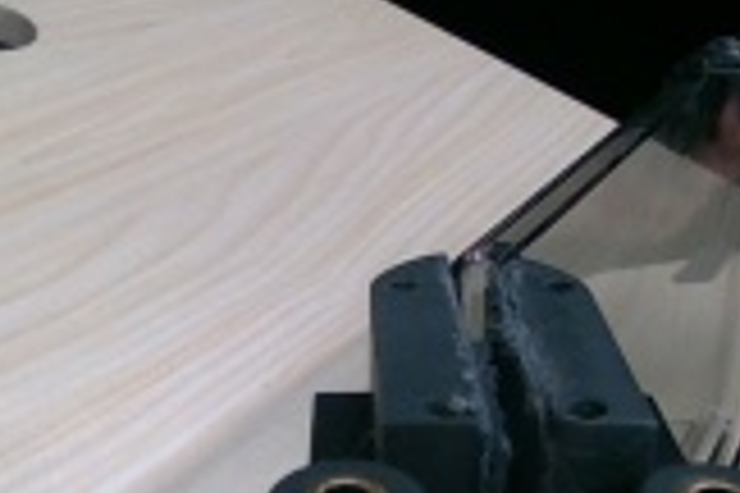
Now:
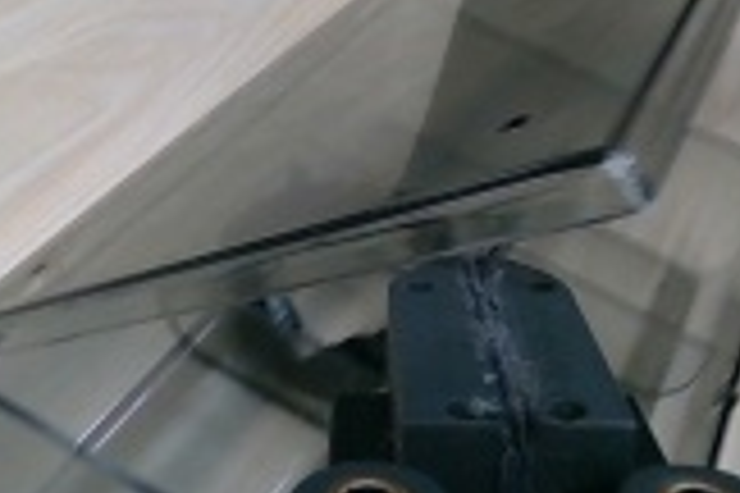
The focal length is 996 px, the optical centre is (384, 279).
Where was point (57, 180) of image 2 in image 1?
out of view
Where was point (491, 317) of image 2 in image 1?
on the gripper
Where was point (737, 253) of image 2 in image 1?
out of view
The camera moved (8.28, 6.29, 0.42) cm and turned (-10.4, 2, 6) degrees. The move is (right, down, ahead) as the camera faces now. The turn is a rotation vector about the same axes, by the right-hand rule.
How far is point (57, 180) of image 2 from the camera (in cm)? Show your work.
Same point in image 1: out of view, so can't triangulate
Depth ≈ 26.7 cm
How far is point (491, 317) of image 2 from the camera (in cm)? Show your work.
Same point in image 1: it moves with the camera, so can't triangulate
Depth ≈ 10.1 cm
